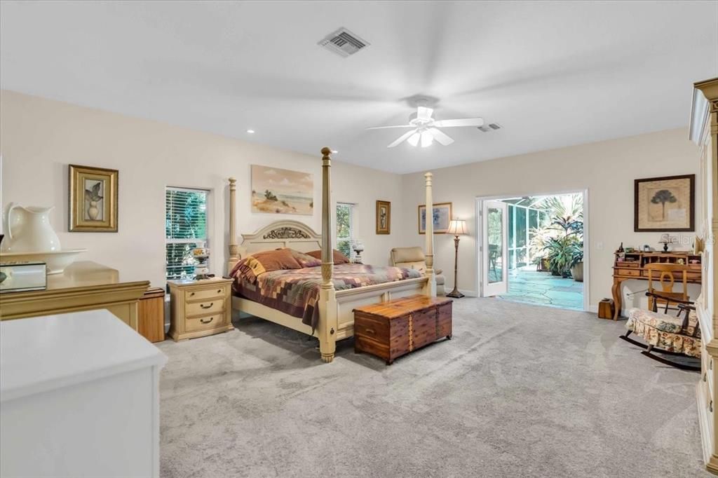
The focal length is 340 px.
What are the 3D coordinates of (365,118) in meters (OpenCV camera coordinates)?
(0.08, -1.41, 3.92)

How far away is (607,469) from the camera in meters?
1.71

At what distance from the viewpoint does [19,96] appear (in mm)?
3240

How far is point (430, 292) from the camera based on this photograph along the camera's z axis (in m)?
4.24

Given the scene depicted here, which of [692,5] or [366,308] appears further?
[366,308]

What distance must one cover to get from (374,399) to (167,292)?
310 cm

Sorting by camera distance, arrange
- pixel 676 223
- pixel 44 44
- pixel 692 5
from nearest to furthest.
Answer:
1. pixel 692 5
2. pixel 44 44
3. pixel 676 223

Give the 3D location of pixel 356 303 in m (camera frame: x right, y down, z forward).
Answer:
(-0.03, 0.66, 3.47)

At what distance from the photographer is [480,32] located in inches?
89.7

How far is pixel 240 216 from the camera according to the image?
4848 mm

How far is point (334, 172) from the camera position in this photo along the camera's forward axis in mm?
6129

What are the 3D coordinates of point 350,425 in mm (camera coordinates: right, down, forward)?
(-51, 1169, 2115)

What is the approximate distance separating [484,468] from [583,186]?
4793 millimetres

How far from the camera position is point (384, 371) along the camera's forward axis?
2.94 meters

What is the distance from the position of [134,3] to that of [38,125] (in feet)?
7.45

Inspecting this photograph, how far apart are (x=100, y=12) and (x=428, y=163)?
5.24 meters

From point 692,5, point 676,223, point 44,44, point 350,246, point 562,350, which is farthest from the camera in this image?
point 350,246

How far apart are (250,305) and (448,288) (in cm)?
405

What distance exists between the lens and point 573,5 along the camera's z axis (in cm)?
203

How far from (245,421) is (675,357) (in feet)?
12.8

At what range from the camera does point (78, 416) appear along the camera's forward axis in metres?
0.57

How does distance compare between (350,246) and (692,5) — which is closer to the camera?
(692,5)

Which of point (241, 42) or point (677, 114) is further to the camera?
point (677, 114)
